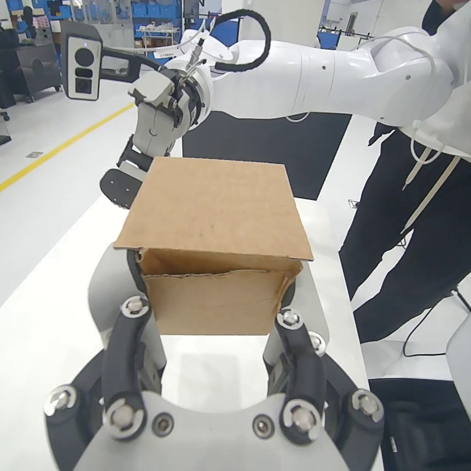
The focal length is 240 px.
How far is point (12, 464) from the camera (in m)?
0.25
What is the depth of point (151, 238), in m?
0.10
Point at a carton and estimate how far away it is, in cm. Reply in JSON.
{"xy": [211, 212], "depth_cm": 11.3}
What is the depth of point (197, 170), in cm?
13.8
